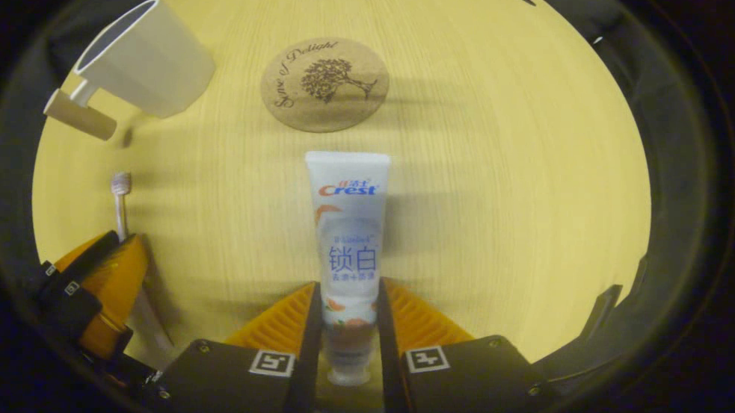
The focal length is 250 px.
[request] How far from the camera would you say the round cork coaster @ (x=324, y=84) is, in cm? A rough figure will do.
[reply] 14
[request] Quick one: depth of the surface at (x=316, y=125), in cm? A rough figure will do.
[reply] 14
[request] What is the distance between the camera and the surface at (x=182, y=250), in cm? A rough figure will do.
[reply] 13
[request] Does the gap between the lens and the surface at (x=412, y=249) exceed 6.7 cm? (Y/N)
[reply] Y
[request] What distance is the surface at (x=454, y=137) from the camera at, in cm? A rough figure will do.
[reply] 16
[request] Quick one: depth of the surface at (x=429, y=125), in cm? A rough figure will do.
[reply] 16
